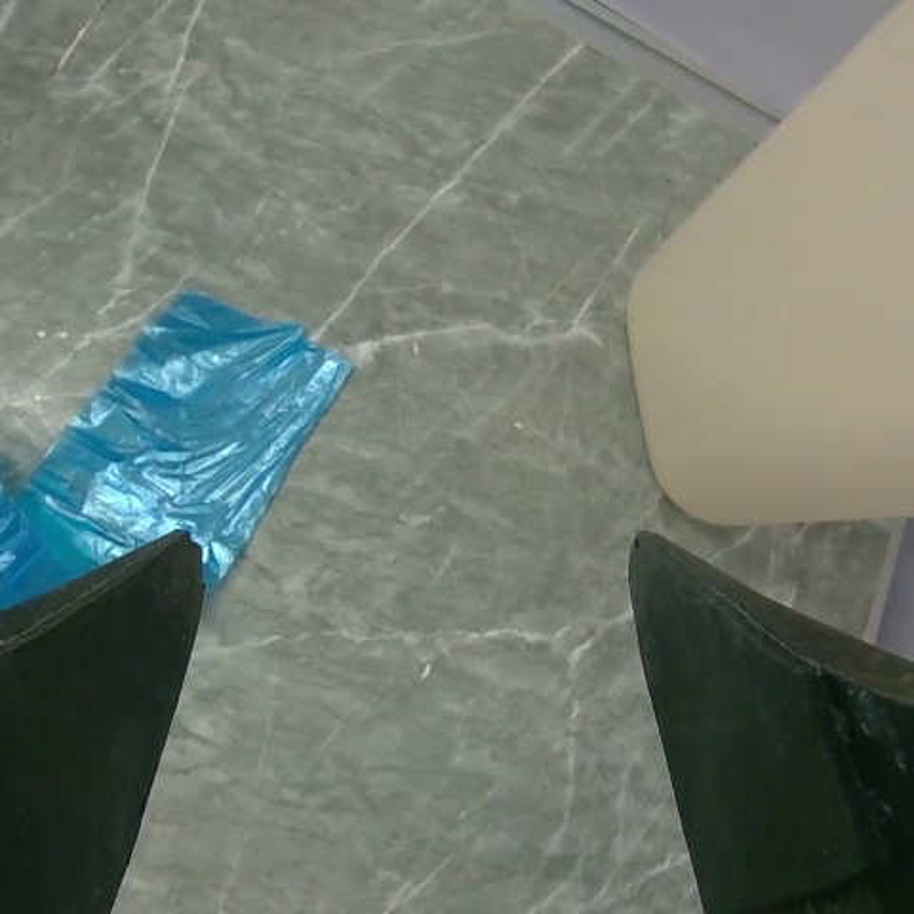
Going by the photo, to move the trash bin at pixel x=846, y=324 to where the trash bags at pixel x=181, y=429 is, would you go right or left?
Left.
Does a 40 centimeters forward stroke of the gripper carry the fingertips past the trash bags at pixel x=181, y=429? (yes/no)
Yes.
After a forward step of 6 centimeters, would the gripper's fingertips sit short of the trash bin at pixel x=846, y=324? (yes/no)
Yes.
